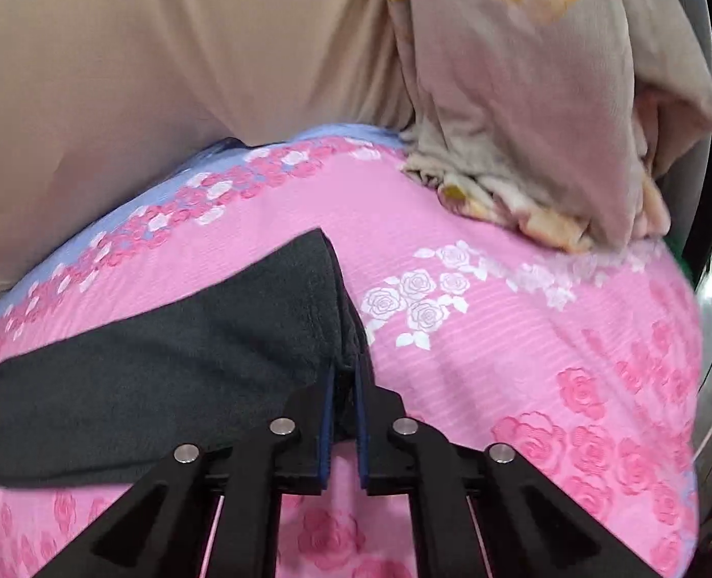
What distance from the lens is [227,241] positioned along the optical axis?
0.284m

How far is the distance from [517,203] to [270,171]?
0.290 metres

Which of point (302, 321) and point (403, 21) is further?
point (403, 21)

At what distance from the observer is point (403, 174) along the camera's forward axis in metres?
0.328

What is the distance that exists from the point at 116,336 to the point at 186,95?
330mm

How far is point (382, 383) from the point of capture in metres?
0.165

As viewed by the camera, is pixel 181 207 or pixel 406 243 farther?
pixel 181 207

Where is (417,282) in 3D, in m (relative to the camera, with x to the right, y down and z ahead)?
(0.041, -0.004, 0.209)

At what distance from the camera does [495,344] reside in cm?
16.6

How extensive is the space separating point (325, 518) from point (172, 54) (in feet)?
1.599

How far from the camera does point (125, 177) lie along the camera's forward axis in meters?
0.383

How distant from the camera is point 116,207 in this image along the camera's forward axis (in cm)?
41.9

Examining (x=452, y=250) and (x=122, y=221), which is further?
(x=122, y=221)

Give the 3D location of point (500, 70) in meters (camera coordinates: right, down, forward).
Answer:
(0.127, -0.188, 0.200)

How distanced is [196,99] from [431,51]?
0.313 m

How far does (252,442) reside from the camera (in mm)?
70

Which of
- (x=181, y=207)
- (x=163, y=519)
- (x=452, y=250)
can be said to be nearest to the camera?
(x=163, y=519)

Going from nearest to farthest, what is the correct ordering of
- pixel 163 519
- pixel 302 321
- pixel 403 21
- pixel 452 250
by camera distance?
pixel 163 519, pixel 302 321, pixel 452 250, pixel 403 21

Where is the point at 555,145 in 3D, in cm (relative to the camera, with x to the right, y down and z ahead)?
(17.6, -12.5, 21.4)

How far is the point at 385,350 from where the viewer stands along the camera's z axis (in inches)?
7.04

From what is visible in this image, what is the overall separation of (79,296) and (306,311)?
335 mm

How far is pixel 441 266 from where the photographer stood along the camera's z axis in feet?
0.707

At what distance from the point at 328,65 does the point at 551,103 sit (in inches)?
11.45
